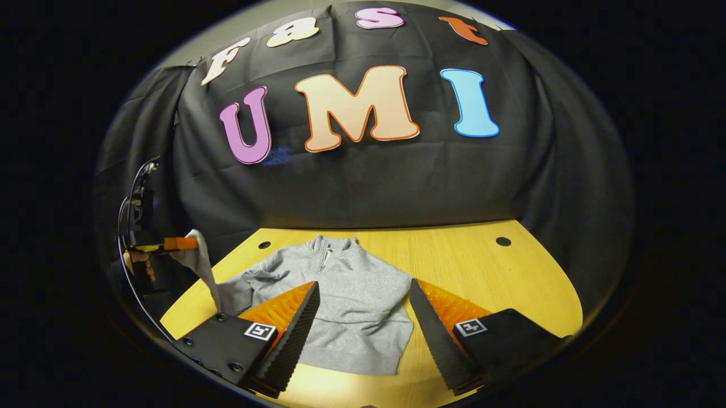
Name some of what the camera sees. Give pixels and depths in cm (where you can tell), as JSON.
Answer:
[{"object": "grey zip-neck sweatshirt", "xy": [352, 300], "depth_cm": 31.6}, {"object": "sleeve", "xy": [204, 272]}, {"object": "yellow table", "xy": [499, 283], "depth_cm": 32.4}]

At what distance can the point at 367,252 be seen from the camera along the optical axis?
0.523m

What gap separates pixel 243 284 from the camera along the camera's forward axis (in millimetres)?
359

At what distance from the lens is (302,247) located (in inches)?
21.48

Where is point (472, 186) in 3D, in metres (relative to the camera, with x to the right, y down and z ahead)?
(0.405, -0.096, 0.596)

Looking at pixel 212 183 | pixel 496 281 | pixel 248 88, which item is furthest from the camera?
pixel 212 183

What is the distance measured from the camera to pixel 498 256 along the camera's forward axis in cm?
41.7

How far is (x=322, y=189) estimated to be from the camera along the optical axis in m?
0.650

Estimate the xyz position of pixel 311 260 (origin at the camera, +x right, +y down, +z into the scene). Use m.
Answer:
(-0.155, 0.171, 0.498)

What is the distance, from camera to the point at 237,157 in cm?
58.5

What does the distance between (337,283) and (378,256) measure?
0.614ft

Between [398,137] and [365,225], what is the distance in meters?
0.388

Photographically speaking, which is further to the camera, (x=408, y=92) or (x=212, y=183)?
(x=212, y=183)

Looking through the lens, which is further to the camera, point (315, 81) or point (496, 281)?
point (315, 81)

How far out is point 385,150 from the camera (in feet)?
1.926

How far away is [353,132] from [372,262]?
0.465 m

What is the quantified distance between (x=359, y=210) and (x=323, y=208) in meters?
0.137

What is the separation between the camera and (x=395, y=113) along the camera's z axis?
53.7 cm
